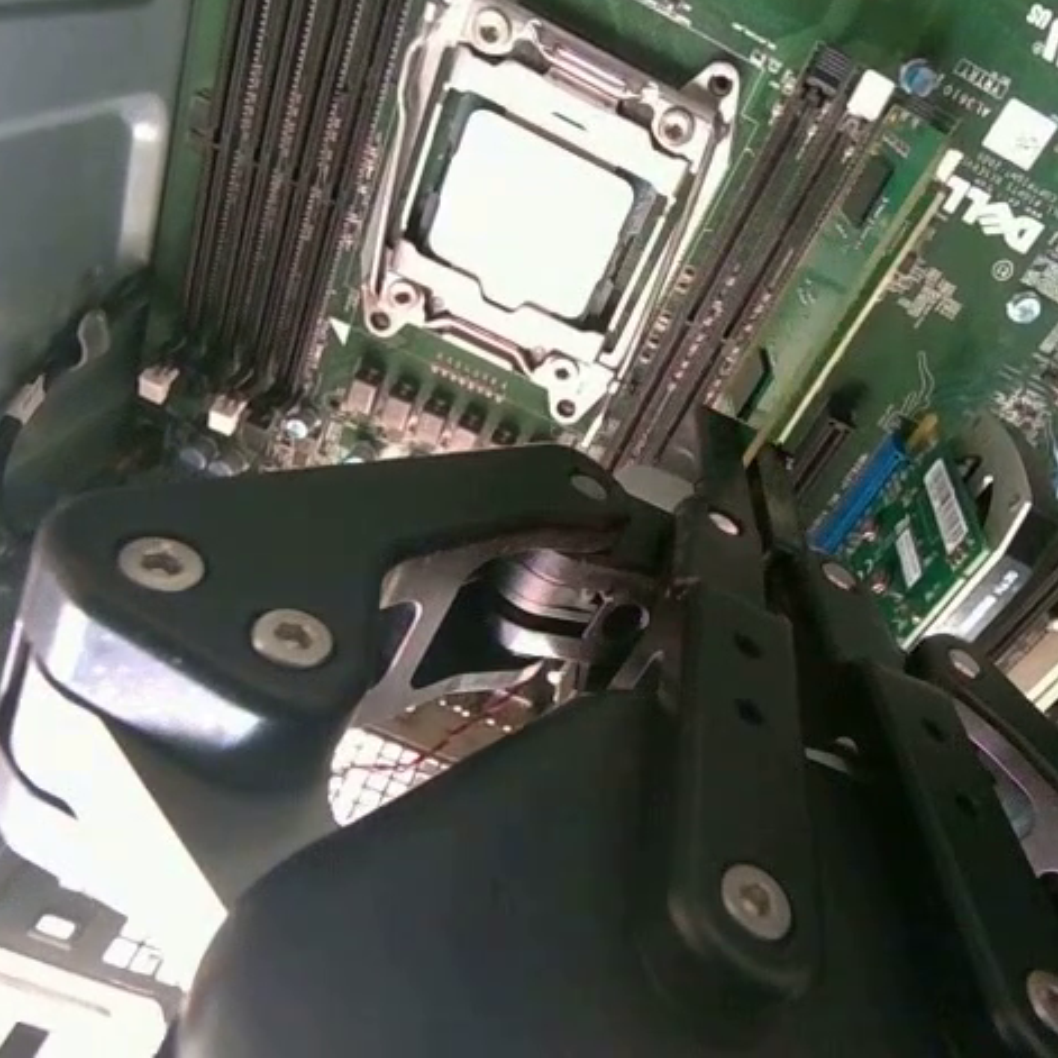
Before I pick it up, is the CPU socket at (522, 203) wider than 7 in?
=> no
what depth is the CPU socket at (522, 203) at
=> 0.22 m
